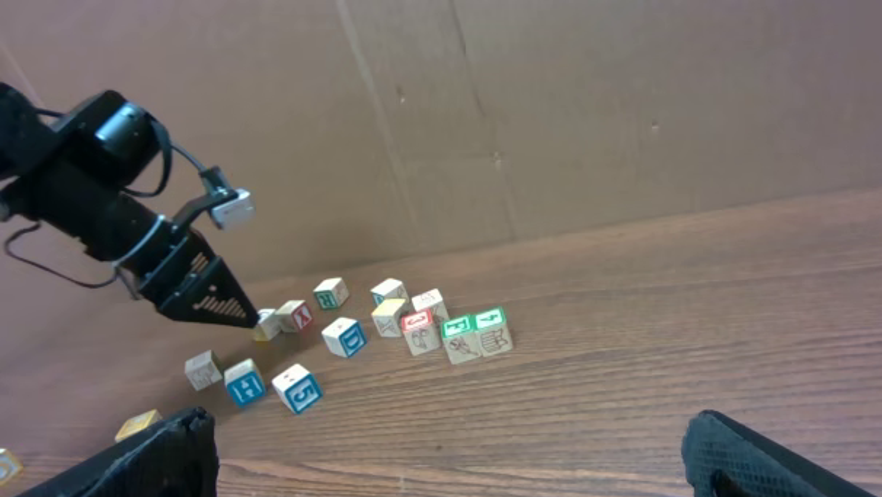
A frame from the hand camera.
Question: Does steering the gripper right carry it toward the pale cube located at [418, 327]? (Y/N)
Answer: N.

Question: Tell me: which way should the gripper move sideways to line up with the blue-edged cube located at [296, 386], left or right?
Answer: Left.

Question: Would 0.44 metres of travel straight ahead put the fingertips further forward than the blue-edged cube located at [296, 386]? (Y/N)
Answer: Y.

